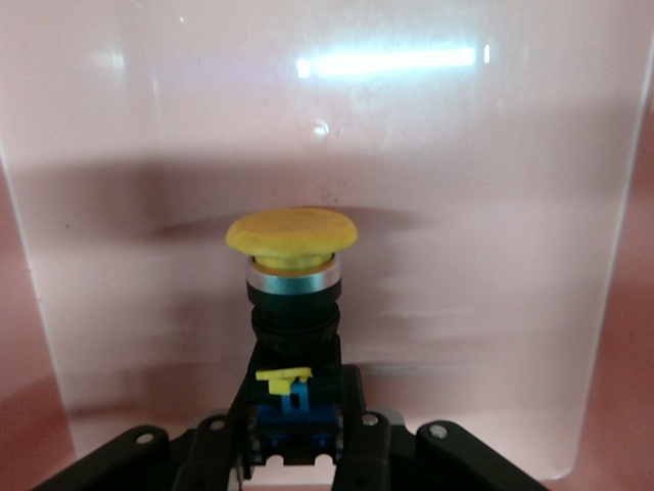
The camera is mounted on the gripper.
[request] dist point x=191, y=383 to the button seen at x=291, y=232 (cm)?
[reply] 8.6 cm
[request] How far away does the button seen at x=291, y=232 sit from the point where this was shot (cm)?
[reply] 11.7 cm
[request] Estimate depth: point x=82, y=81. Measure in cm.
[reply] 12.7 cm
[request] Which one is deeper in the image, point x=191, y=383 or point x=460, y=69?
[reply] Point x=191, y=383
[request] What's the range from the camera to point x=259, y=69 (cm)?
[reply] 12.5 cm
[request] At what distance from the camera does point x=262, y=129 appear (cm)?
[reply] 13.1 cm
[request] From this vantage point, how far off is point x=515, y=147 (cm)?
[reply] 13.2 cm
